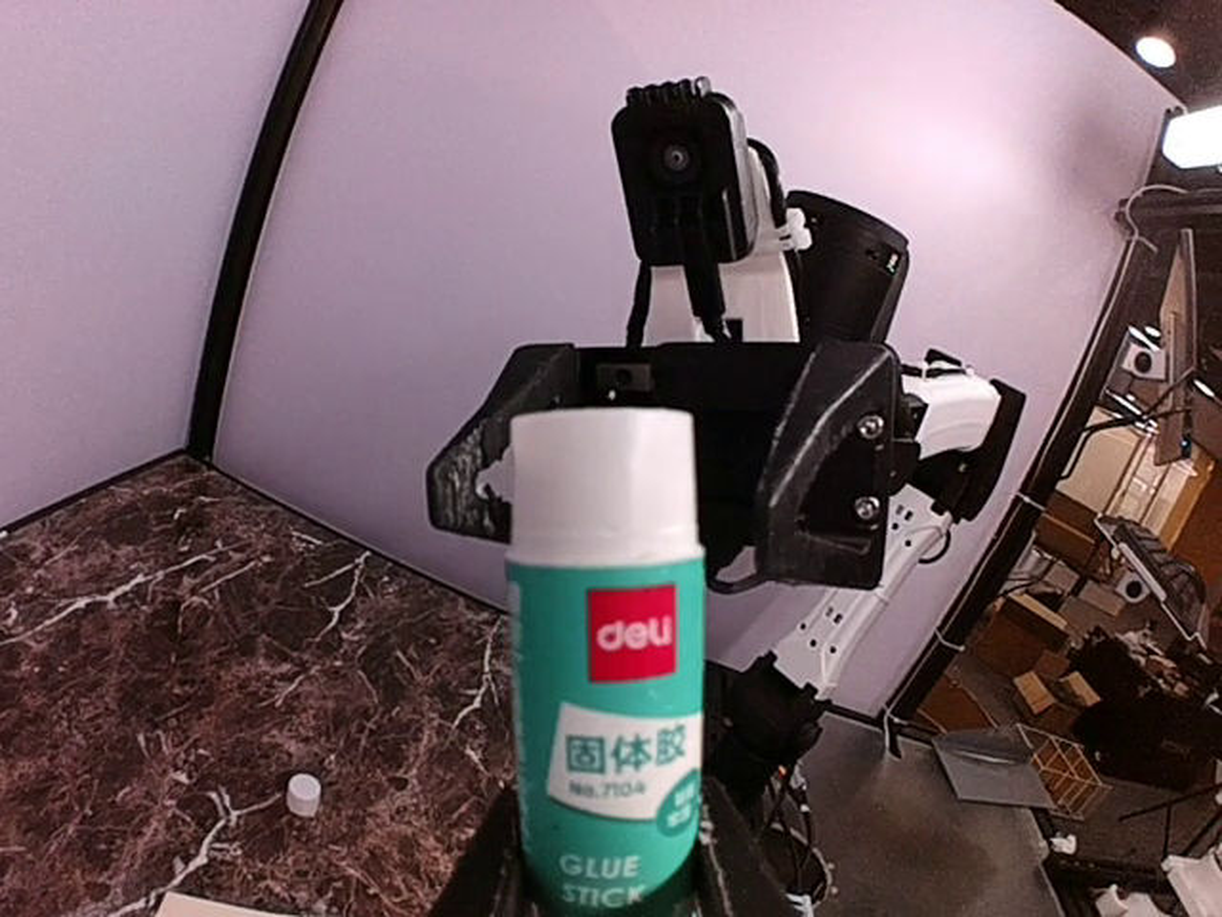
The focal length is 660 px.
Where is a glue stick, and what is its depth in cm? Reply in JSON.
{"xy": [604, 549], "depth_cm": 6.5}
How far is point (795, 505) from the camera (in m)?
0.129
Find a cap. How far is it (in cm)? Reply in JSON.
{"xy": [604, 476], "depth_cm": 6.6}
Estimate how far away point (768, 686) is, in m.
0.530
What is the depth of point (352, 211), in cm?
70.6
